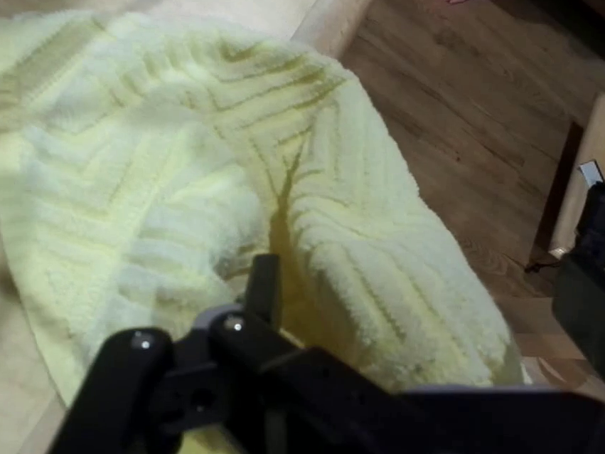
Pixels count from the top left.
Relative to the camera, the surface at (x=407, y=70) sits at a depth of 1251 millimetres.
The camera sees the surface at (x=368, y=73) at a depth of 1208 millimetres.
The nearer to the camera, of the surface at (x=430, y=400) and the surface at (x=239, y=217), is the surface at (x=430, y=400).
Of the two, the surface at (x=519, y=14) and the surface at (x=116, y=127), the one nearest the camera is the surface at (x=116, y=127).
The camera is separated from the surface at (x=355, y=402) by 85 millimetres.
